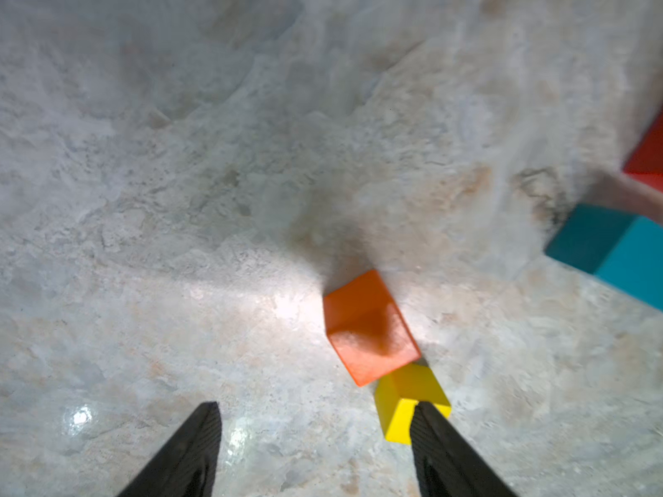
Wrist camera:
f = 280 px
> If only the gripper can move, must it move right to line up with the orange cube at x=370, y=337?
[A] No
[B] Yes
B
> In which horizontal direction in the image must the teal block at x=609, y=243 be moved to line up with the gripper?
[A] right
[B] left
B
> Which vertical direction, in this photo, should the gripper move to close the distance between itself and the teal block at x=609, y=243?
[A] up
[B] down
A
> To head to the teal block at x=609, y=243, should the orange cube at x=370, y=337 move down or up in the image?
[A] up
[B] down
A
